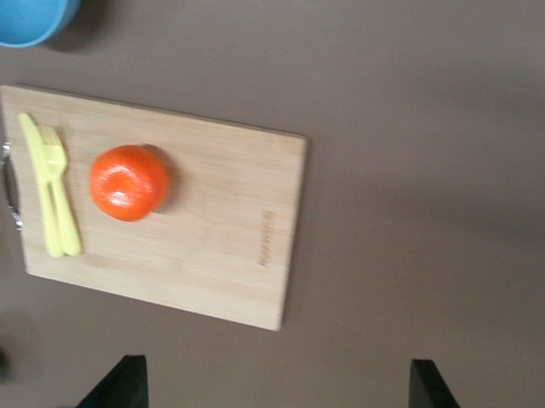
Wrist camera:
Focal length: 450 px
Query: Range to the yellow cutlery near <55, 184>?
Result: About 0.519 m from the camera.
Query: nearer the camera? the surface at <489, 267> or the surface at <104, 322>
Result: The surface at <489, 267>, by the look of it.
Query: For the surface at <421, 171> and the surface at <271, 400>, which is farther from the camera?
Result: The surface at <271, 400> is farther.
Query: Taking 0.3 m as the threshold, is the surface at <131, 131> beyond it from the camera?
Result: yes
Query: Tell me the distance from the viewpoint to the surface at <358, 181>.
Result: Approximately 0.457 m.
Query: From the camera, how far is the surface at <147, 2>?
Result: Somewhere near 0.441 m.
